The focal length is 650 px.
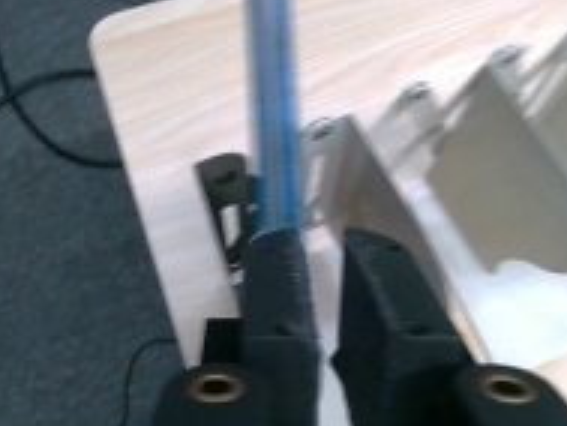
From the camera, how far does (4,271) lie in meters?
1.109

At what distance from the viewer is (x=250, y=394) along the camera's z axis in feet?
0.231

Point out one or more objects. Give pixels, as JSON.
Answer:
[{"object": "book", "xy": [280, 106]}]

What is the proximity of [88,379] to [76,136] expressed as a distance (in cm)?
45.0

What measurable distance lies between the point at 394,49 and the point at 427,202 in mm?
127

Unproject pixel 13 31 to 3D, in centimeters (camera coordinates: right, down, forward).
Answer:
(-53.6, -35.9, 128.7)

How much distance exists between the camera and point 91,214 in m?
1.152

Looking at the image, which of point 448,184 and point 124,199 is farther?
point 124,199

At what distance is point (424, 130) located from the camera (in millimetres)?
357

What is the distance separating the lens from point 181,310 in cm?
41.8

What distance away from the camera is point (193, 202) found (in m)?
0.447

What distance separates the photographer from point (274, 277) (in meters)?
0.096

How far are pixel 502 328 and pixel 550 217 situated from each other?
0.402 feet

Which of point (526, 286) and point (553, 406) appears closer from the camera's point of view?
point (553, 406)

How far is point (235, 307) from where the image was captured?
418mm

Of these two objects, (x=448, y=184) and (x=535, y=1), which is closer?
(x=448, y=184)

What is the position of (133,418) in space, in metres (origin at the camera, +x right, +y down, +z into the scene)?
(-0.241, 0.330, 1.024)

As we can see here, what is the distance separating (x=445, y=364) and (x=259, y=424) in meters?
0.026
